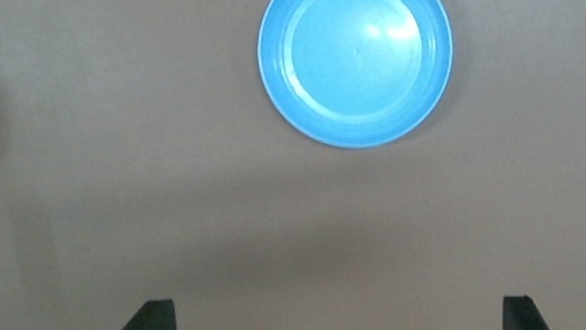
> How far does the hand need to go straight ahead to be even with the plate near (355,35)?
16.5 in
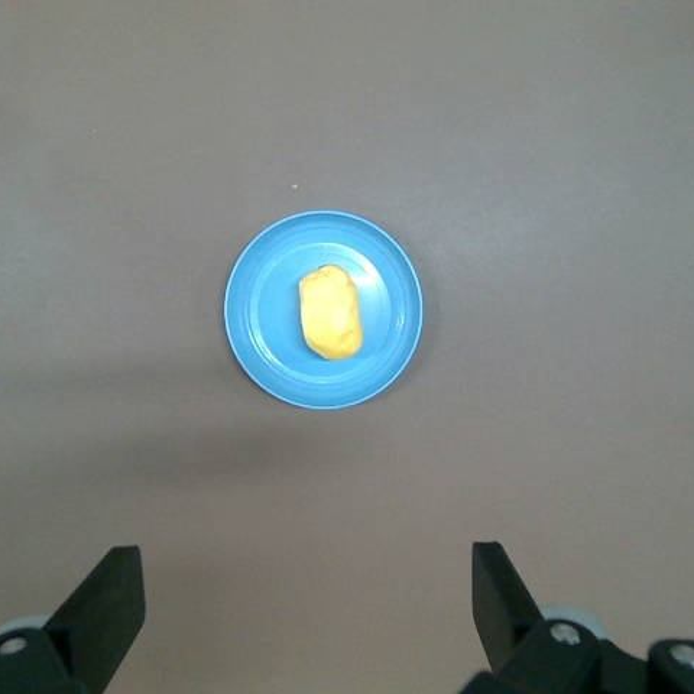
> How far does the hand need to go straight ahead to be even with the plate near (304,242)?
16.3 in
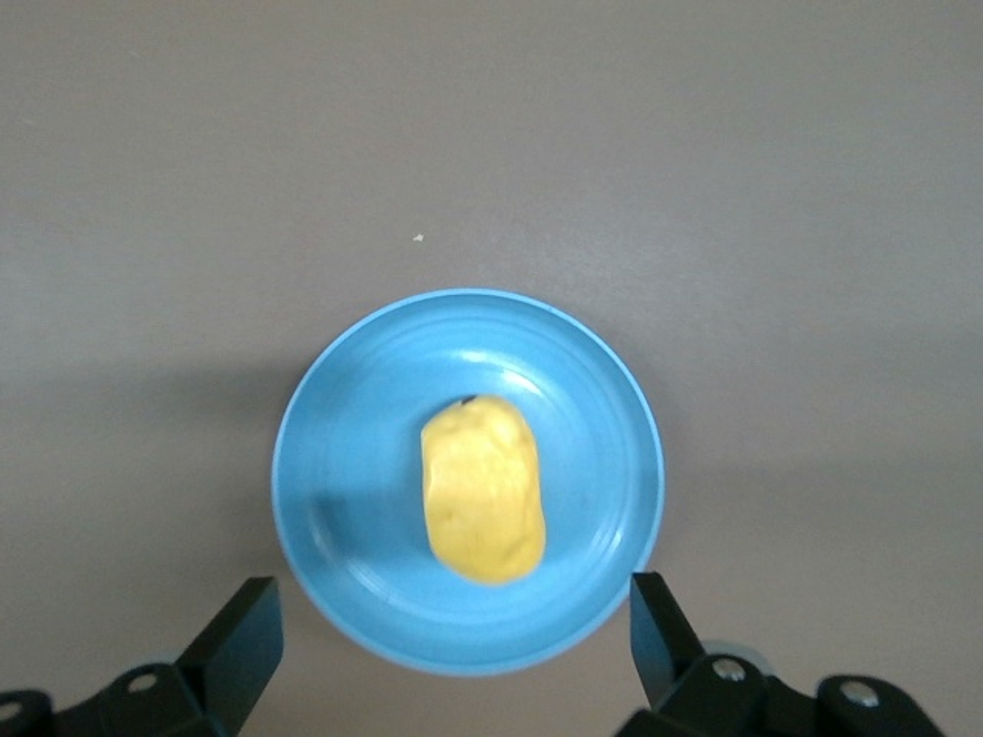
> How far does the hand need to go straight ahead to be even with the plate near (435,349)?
5.9 in
